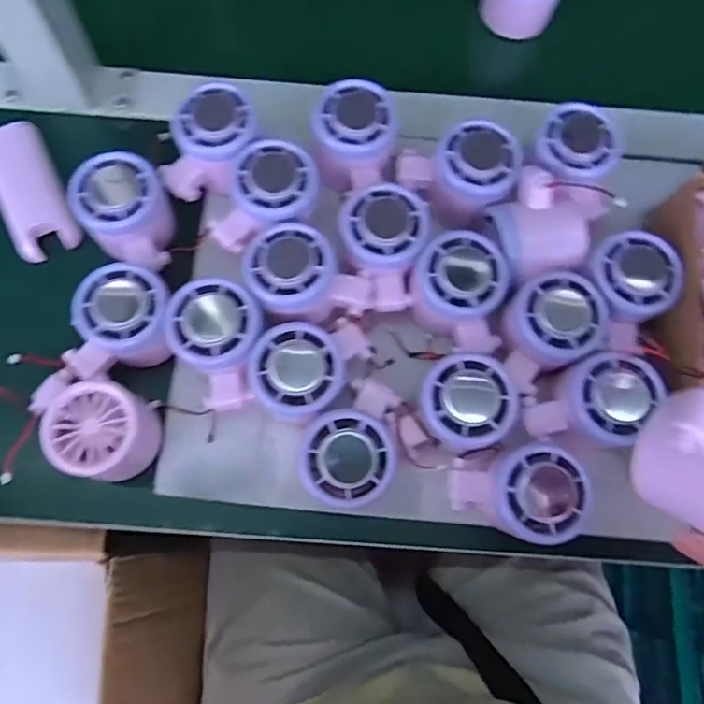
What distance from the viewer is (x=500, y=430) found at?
0.344 metres

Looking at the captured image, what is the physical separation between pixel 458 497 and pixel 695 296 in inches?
7.29

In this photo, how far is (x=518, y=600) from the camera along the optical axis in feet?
1.717

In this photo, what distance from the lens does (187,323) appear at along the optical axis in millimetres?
348

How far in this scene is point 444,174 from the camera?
38.4cm

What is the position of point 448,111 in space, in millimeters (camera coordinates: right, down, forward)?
(77, -194, 486)

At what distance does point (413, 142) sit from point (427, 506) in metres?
0.246

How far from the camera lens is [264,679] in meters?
0.512

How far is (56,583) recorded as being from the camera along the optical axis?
1.613 ft

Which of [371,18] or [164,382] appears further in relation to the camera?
[371,18]

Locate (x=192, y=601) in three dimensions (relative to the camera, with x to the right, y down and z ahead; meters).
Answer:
(-0.153, 0.237, 0.562)

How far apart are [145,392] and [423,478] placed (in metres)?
0.188

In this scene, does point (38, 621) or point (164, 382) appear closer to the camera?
point (164, 382)

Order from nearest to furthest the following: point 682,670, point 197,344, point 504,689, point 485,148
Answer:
point 197,344 → point 485,148 → point 504,689 → point 682,670

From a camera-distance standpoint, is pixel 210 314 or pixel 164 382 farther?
pixel 164 382

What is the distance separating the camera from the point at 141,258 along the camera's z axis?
38.8cm

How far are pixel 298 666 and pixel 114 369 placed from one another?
31.4 centimetres

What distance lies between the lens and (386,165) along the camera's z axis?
16.25 inches

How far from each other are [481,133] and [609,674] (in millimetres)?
446

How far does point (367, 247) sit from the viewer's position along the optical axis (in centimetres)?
37.0

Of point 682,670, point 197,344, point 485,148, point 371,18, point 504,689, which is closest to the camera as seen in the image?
point 197,344

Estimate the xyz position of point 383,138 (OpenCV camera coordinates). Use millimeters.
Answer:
(20, -139, 392)

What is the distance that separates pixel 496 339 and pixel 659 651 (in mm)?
607
